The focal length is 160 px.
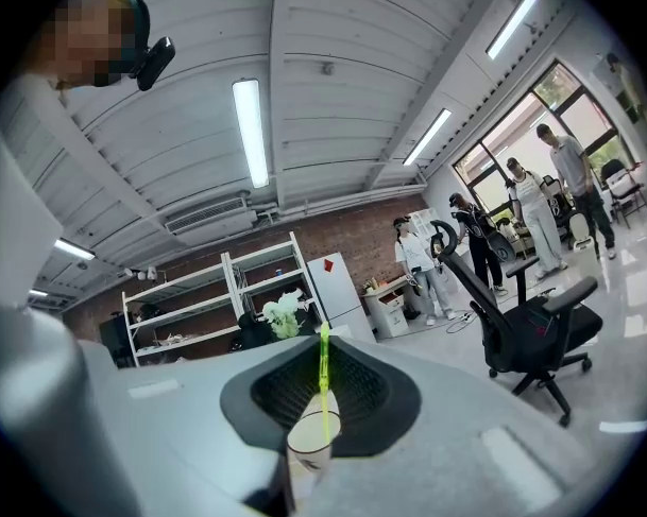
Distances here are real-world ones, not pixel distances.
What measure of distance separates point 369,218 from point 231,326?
328.5cm

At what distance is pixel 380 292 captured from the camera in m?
2.273

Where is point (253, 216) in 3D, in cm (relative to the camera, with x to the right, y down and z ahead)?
(-111.9, -67.7, 240.2)

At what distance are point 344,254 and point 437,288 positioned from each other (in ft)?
5.390

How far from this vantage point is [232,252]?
261.8 centimetres

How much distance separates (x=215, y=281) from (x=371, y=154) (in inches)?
135.16

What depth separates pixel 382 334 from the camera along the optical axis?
93.05 inches

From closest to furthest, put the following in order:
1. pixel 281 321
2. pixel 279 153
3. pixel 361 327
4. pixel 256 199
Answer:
1. pixel 281 321
2. pixel 279 153
3. pixel 361 327
4. pixel 256 199

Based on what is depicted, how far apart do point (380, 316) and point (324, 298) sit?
946 mm

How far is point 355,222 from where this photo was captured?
3197 millimetres

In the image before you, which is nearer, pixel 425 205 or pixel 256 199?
pixel 256 199

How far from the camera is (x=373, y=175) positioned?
2918mm

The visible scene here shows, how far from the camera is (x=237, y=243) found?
2675mm

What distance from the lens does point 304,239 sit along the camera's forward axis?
115.07 inches

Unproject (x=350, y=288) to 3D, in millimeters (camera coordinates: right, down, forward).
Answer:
(364, 410, 2161)

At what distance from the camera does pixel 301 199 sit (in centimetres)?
302.2

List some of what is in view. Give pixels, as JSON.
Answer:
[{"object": "stick", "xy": [324, 372]}, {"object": "cup", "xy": [308, 441]}]

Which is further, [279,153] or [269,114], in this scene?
[279,153]
